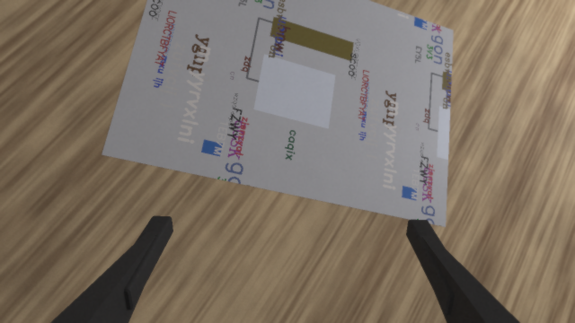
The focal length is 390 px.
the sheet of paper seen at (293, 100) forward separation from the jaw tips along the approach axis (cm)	21.8
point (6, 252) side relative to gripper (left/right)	left
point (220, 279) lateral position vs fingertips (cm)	5.2 left
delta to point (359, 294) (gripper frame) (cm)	5.7 right, 14.7 down and 13.9 forward
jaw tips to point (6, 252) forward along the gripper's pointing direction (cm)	9.4
